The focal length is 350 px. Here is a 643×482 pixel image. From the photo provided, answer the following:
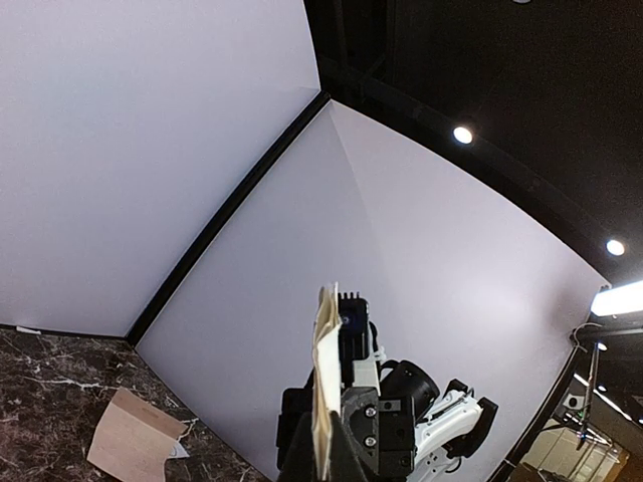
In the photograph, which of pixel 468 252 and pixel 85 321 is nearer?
pixel 85 321

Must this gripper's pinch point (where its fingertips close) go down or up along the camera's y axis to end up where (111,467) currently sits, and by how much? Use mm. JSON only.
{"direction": "down", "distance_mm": 292}

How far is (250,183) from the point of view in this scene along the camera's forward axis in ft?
3.18

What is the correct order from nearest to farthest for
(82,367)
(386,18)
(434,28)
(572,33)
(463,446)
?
(463,446)
(82,367)
(572,33)
(434,28)
(386,18)

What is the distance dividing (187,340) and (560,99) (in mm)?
2343

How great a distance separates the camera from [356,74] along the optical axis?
2.80 metres

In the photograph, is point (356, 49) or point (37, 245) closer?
point (37, 245)

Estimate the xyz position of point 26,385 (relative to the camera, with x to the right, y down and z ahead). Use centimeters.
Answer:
(-46.8, 23.3, 39.3)

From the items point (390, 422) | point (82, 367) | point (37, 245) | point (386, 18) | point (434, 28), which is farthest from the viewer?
point (386, 18)

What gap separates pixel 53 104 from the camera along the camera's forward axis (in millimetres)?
388

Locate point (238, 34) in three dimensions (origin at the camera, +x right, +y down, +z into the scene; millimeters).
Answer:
(-155, -434, 620)

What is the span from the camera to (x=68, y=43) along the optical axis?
350 mm

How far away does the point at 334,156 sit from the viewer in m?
0.97

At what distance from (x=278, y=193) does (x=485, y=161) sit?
2182 millimetres

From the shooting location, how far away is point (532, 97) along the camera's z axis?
5.903 feet

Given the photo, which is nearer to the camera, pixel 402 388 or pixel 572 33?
pixel 402 388

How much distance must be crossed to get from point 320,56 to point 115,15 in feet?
9.10

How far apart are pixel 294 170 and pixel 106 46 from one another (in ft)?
2.08

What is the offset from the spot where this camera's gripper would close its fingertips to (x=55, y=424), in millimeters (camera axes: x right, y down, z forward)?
(-403, 229, 288)

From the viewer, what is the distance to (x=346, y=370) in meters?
0.26

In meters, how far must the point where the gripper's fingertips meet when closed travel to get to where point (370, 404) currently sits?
0.14

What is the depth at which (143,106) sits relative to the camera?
21.39 inches

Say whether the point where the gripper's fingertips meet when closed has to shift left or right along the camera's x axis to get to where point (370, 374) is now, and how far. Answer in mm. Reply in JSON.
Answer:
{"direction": "right", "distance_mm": 44}

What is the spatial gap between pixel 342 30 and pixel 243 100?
213.4 centimetres

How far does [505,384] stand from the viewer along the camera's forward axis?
71.3 cm

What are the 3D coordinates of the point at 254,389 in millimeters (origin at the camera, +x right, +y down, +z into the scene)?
(-148, 372, 815)

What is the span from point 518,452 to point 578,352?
295 mm
